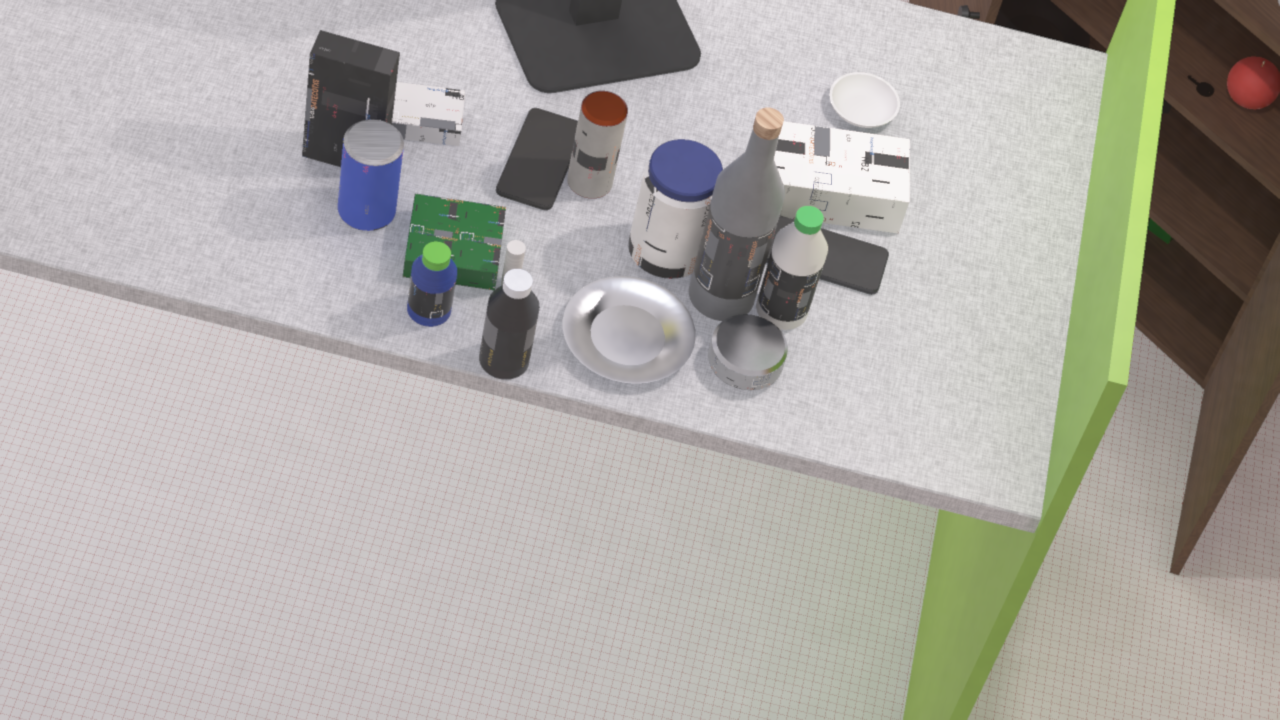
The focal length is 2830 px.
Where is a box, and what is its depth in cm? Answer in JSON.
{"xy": [460, 234], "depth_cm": 314.6}
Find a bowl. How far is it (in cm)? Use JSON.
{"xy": [864, 99], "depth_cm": 339.7}
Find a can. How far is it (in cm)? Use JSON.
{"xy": [747, 352], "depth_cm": 310.1}
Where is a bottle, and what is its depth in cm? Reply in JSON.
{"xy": [432, 286], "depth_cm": 304.7}
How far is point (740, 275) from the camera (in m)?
3.102
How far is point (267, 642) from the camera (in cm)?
380.8
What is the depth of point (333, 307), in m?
3.100
